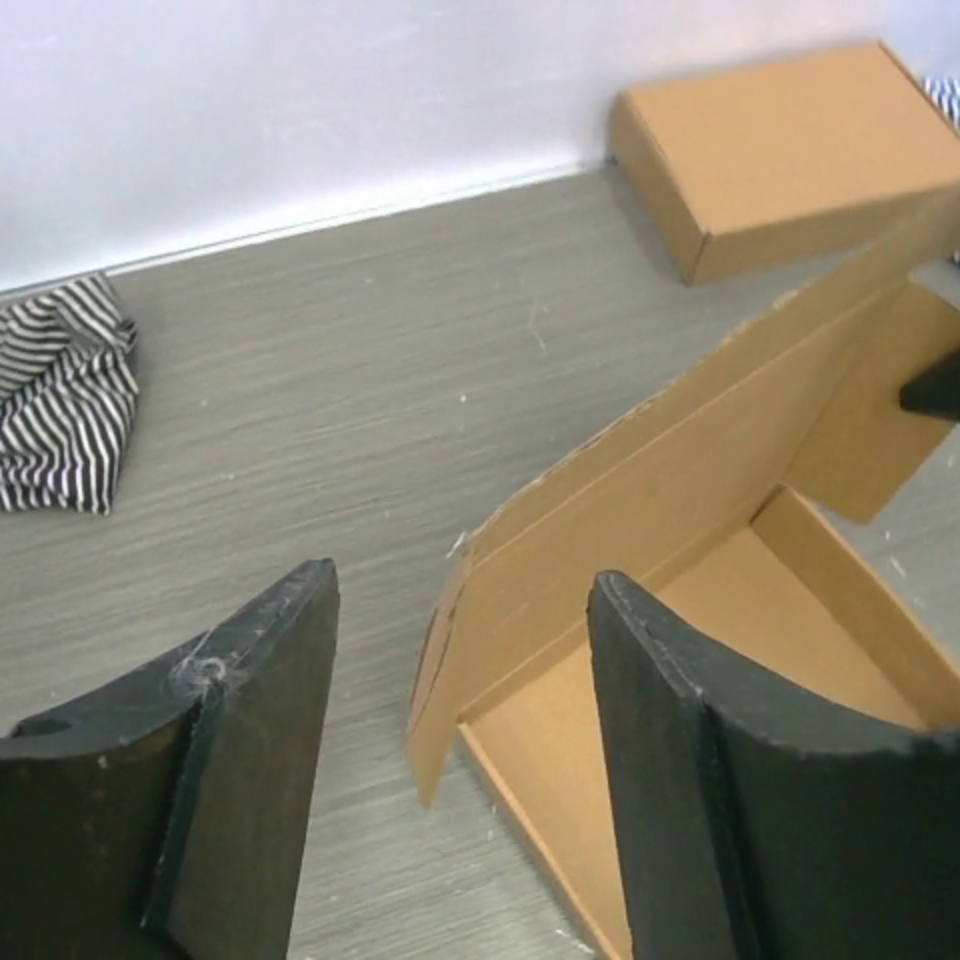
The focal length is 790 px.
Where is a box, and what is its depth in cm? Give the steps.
Pixel: (783, 161)
Endpoints: (639, 192), (946, 119)
Size in pixels = √((946 − 639)² + (192 − 119)²) = 316 px
Real size ≈ 27.0 cm
Distance = focal length × real size ÷ size in pixels = 790 × 27.0 ÷ 316 = 67.5 cm
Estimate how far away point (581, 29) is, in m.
0.634
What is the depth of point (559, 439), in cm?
59.6
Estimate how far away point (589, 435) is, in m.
0.598
